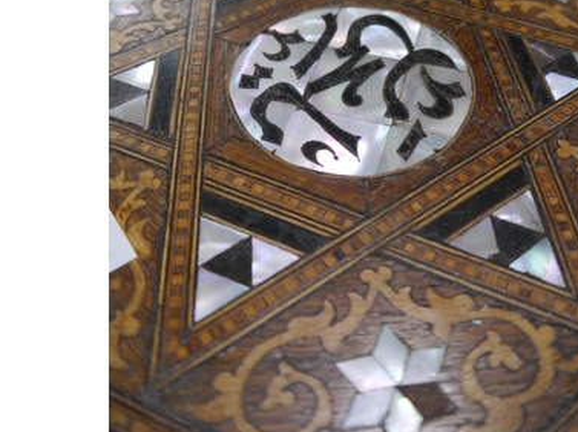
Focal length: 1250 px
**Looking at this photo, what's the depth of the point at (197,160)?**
44.0 cm

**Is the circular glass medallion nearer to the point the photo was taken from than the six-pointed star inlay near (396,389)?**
no

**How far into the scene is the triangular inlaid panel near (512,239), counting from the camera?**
41.8 cm

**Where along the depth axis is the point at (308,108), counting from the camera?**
45.9 cm

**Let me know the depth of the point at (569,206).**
43.1 cm

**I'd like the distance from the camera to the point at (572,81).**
48.0 cm

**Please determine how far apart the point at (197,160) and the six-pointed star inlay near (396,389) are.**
11.3 cm

